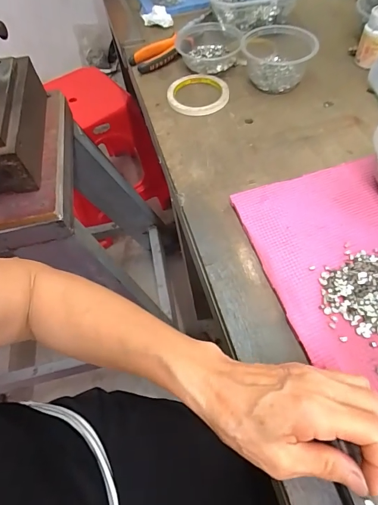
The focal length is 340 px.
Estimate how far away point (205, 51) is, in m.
0.585
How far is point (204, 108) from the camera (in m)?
0.546
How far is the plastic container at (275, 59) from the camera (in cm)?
55.5
